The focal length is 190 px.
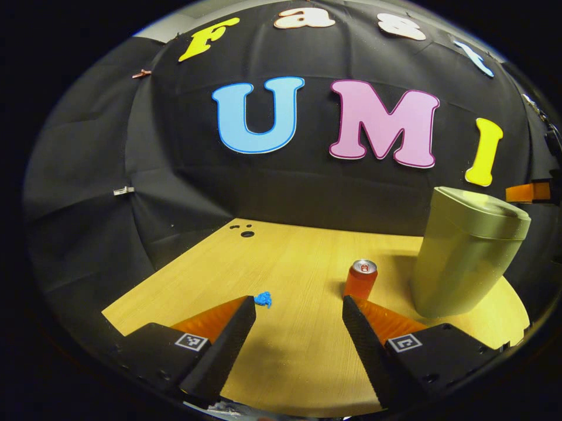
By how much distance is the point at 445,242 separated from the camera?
231 mm

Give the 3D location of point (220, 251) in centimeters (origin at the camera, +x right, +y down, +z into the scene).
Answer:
(-20.4, 15.4, 59.0)

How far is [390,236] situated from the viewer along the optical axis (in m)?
0.65

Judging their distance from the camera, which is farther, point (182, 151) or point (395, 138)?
point (182, 151)

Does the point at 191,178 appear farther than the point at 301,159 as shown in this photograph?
Yes

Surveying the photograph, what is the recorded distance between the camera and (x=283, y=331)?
0.29 m

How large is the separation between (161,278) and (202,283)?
0.14 meters

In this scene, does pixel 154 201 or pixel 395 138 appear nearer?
pixel 395 138

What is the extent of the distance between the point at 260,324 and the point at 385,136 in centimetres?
64.9

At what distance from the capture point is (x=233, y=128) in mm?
605

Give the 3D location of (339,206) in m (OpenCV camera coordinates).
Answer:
(0.210, -0.019, 0.654)

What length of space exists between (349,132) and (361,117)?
2.64 inches

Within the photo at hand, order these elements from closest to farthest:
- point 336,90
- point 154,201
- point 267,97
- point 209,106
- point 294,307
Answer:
point 294,307
point 336,90
point 267,97
point 209,106
point 154,201

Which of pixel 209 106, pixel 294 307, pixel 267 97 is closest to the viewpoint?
pixel 294 307

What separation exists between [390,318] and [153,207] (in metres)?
0.90

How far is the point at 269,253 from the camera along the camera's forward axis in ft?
1.92

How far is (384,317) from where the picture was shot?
93mm

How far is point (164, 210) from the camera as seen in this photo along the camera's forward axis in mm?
750

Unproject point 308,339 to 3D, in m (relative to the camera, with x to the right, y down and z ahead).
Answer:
(0.046, 0.272, 0.268)

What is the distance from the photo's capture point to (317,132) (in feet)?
1.77

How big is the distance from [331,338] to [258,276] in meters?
0.26

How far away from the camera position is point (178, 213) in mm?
791

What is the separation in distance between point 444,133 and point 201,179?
3.086ft
